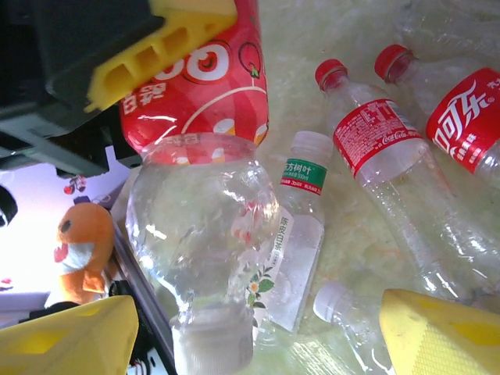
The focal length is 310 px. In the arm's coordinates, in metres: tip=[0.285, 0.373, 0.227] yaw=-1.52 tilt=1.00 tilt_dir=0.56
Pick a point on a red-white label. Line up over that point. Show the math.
Red-white label: at (376, 125)
Where the gripper would land: (415, 307)
Offset right in the image ≈ 0.014 m (as if seen from straight overhead; perspective puts the point's pixel left of the landing spot)
Offset up in the image ≈ 0.134 m
Image right, in the arm's axes = (cos(yaw), sin(yaw)) = (cos(-1.52), sin(-1.52)) = (0.051, -0.999)
Image up, in the arm's axes = (-sin(yaw), cos(yaw)) = (0.999, 0.051)
Move = offset right × image right + offset up × image up = 0.014 × (0.051, -0.999) + 0.134 × (0.999, 0.051) = (0.135, -0.007) m
Target = tip + move = (0.285, 0.373) + (0.135, -0.007) = (0.420, 0.366) m
Distance to move = √(0.135² + (-0.007)²) = 0.135 m
Lined up to begin with (within 0.02 m)? 0.135 ≥ 0.02, so no
